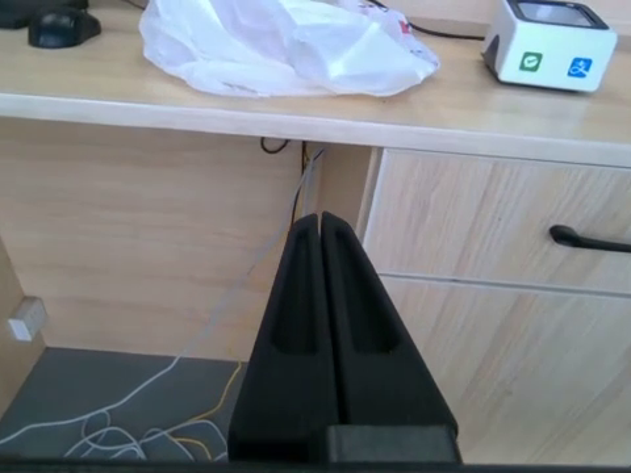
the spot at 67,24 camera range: 42.0 centimetres.
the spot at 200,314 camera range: 111.0 centimetres.
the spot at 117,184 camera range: 86.5 centimetres.
